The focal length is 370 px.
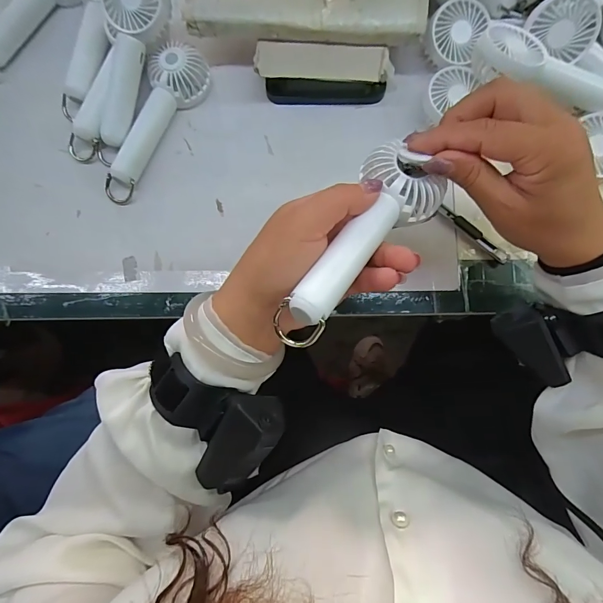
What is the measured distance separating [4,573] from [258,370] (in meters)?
0.191

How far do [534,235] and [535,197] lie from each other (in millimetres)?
26

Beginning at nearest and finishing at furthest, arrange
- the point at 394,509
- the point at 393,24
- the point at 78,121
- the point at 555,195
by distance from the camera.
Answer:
the point at 555,195
the point at 394,509
the point at 393,24
the point at 78,121

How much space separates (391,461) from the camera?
0.956 feet

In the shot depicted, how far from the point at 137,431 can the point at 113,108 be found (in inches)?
11.77

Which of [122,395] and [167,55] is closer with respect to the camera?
[122,395]

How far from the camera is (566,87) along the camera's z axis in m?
0.317

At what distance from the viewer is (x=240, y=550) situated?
19.1 cm

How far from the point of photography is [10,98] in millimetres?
378

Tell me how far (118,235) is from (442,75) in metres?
0.334

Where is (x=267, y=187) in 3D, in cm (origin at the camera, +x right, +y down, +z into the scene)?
(-3.3, -11.0, 35.6)

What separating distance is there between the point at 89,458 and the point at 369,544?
0.183 metres

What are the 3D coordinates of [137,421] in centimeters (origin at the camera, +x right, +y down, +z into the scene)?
(-10.4, 7.5, 23.3)

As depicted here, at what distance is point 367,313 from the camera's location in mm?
343

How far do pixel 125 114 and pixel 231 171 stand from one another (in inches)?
4.36

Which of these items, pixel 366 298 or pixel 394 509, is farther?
pixel 366 298

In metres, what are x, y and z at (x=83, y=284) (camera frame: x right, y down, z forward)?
(-0.202, -0.016, 0.342)

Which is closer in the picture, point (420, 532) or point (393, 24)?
point (420, 532)

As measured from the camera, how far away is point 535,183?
208 mm

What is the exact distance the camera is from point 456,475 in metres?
0.304

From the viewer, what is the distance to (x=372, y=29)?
0.322 metres

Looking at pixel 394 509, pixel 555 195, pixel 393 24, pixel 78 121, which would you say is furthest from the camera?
pixel 78 121

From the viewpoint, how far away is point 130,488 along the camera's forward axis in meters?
0.235
